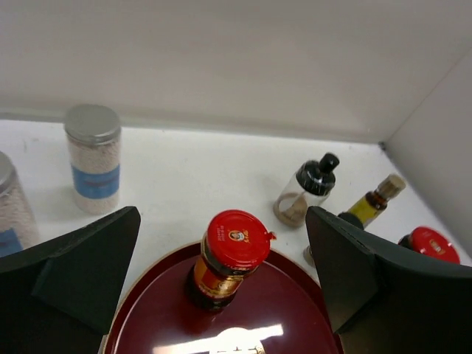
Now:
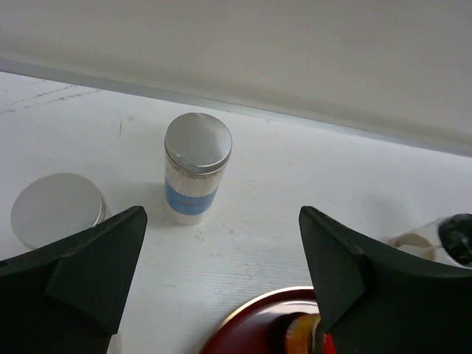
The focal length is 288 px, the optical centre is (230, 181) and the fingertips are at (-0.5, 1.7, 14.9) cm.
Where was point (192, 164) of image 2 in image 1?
[90, 135]
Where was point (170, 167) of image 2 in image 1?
[73, 145]
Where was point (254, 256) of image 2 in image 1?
[164, 228]
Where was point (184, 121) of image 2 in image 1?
[80, 108]
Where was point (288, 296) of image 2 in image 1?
[194, 249]
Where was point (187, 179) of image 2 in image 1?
[88, 152]
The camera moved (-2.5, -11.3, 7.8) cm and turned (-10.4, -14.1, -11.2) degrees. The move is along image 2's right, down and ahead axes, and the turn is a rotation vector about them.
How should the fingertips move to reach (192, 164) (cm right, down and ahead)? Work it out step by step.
Match in image 1: (90, 135)
Lens distortion: small
Corrected for the turn = (90, 135) rotated by (10.4, 14.1, 11.2) degrees = (180, 66)
Shift in y = 66 − 164 = -98 px
Pixels from centre = 66 − 181 = -115 px
Depth = (focal length × move down − pixels from centre × move ahead) ÷ shift = (288 × (-11.3) − (-115) × 7.8) ÷ (-98) = (-3254.4 − (-897)) ÷ (-98) = -2357.4 ÷ (-98) = 24.1 cm
Right of the camera = (x − centre x) × depth ÷ focal length = (192 − 230) × 24.1 ÷ 288 = -3.2 cm
Down from the camera = (y − centre y) × depth ÷ focal length = (164 − 181) × 24.1 ÷ 288 = -1.4 cm
Offset = (right, down, depth) − fingertips = (-3.2, -1.4, 24.1) − (-0.5, 1.7, 14.9) = (-2.7, -3.1, 9.2) cm
Between the fingers? no
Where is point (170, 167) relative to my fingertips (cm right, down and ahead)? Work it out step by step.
Match in image 1: (73, 145)
Lens distortion: small
Corrected for the turn = (73, 145) rotated by (10.4, 14.1, 11.2) degrees = (164, 74)
Shift in y = 74 − 167 = -93 px
Pixels from centre = 74 − 181 = -107 px
Depth = (focal length × move down − pixels from centre × move ahead) ÷ shift = (288 × (-11.3) − (-107) × 7.8) ÷ (-93) = (-3254.4 − (-834.6)) ÷ (-93) = -2419.8 ÷ (-93) = 26.0 cm
Right of the camera = (x − centre x) × depth ÷ focal length = (170 − 230) × 26.0 ÷ 288 = -5.4 cm
Down from the camera = (y − centre y) × depth ÷ focal length = (167 − 181) × 26.0 ÷ 288 = -1.3 cm
Offset = (right, down, depth) − fingertips = (-5.4, -1.3, 26.0) − (-0.5, 1.7, 14.9) = (-4.9, -3.0, 11.1) cm
Between the fingers? no
